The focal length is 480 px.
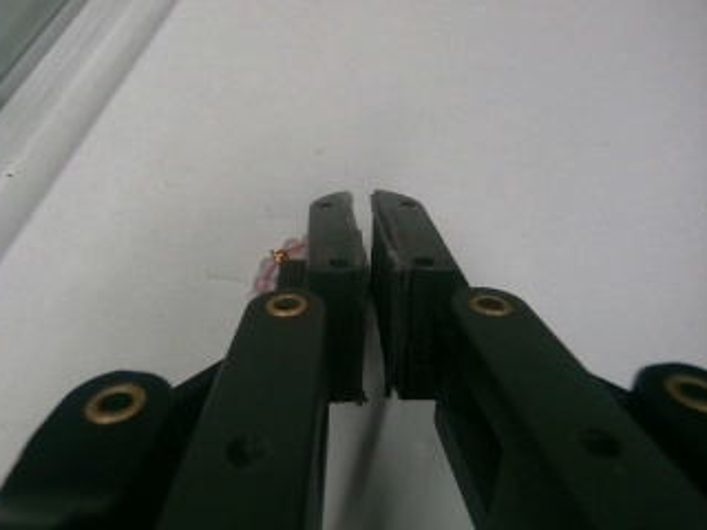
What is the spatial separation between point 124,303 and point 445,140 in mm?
89

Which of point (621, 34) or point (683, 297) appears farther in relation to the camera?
point (621, 34)

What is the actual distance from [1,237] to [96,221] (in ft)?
0.073

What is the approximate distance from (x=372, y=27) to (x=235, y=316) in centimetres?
9.6

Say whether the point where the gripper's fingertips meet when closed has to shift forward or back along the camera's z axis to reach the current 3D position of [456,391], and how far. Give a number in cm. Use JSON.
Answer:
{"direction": "back", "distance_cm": 2.9}

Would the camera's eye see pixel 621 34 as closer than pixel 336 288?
No

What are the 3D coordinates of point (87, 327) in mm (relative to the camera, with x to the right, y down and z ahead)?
(-59, 14, 103)

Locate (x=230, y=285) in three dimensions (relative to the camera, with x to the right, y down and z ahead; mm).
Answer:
(-28, 5, 109)

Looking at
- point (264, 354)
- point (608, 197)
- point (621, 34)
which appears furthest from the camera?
point (621, 34)

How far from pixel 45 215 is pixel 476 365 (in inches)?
4.19

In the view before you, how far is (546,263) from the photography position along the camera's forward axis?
11.4 centimetres

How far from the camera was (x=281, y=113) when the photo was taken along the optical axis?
0.129 meters

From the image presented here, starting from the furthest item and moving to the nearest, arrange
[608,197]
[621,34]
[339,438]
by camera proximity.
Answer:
[621,34]
[608,197]
[339,438]

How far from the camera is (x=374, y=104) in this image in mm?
131

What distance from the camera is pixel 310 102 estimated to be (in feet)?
0.428

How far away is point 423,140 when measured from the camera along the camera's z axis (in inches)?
5.00

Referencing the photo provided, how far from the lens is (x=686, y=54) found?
0.468 feet

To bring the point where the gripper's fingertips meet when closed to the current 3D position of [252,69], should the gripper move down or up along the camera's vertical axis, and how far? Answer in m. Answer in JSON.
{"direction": "up", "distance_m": 0.051}

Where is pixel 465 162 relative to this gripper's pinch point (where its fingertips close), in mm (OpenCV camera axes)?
(28, -22, 17)

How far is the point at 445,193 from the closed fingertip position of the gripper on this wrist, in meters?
0.029

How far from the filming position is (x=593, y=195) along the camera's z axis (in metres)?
0.122

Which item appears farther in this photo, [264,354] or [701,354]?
[701,354]

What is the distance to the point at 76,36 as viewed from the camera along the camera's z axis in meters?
0.138

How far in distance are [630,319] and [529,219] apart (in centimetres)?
3.2

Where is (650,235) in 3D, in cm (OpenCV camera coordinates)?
(7.2, -0.7, 11.8)

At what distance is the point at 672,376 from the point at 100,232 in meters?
0.116

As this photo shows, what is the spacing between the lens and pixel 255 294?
10.7 centimetres
